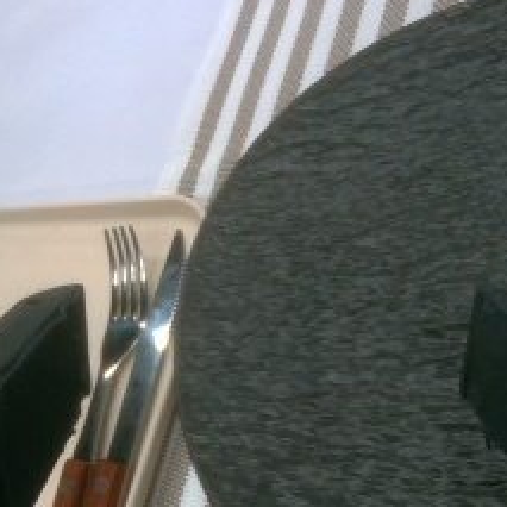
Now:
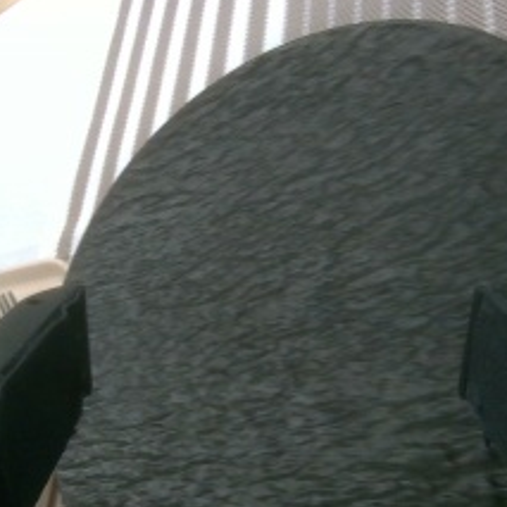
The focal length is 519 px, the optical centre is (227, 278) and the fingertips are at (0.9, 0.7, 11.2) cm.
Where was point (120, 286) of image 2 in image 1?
[268, 240]
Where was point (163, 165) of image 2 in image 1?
[334, 110]
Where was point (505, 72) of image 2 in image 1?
out of view
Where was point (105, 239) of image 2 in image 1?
[255, 184]
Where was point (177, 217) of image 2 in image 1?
[346, 172]
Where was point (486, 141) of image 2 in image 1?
out of view
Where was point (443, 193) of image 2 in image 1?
out of view
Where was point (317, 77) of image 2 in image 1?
out of view
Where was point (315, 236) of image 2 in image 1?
out of view
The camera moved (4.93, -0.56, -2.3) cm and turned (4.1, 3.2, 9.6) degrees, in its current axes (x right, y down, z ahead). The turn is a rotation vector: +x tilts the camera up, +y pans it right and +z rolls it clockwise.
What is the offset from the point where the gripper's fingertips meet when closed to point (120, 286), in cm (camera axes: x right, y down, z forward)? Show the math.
In image 1: (268, 240)
Lens distortion: small
Without the rotation = (268, 240) rotated by (-4.1, -3.2, -9.6) degrees = (235, 273)
Shift in x = 235 − 120 = 115 px
Pixels from centre = 235 − 227 = 8 px
Depth = (focal length × move right − pixels from centre × move ahead) ÷ shift = (519 × 4.93 − 8 × (-2.3)) ÷ 115 = (2558.67 − (-18.4)) ÷ 115 = 2577.07 ÷ 115 = 22.4 cm
Right of the camera = (x − centre x) × depth ÷ focal length = (120 − 227) × 22.4 ÷ 519 = -4.6 cm
Down from the camera = (y − centre y) × depth ÷ focal length = (286 − 278) × 22.4 ÷ 519 = 0.3 cm
From the fingertips = (right, down, depth) − fingertips = (-4.6, 0.3, 22.4) − (0.9, 0.7, 11.2) = (-5.5, -0.4, 11.2) cm
If I closed now, would that point be between the fingertips? no
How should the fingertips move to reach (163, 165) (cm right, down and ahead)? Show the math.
In image 1: (334, 110)
Lens distortion: small
Without the rotation = (334, 110) rotated by (-4.1, -3.2, -9.6) degrees = (277, 139)
Shift in x = 277 − 163 = 114 px
Pixels from centre = 277 − 227 = 50 px
Depth = (focal length × move right − pixels from centre × move ahead) ÷ shift = (519 × 4.93 − 50 × (-2.3)) ÷ 114 = (2558.67 − (-115)) ÷ 114 = 2673.67 ÷ 114 = 23.5 cm
Right of the camera = (x − centre x) × depth ÷ focal length = (163 − 227) × 23.5 ÷ 519 = -2.9 cm
Down from the camera = (y − centre y) × depth ÷ focal length = (165 − 278) × 23.5 ÷ 519 = -5.1 cm
From the fingertips = (right, down, depth) − fingertips = (-2.9, -5.1, 23.5) − (0.9, 0.7, 11.2) = (-3.8, -5.8, 12.3) cm
If I closed now, would that point be between the fingertips? no
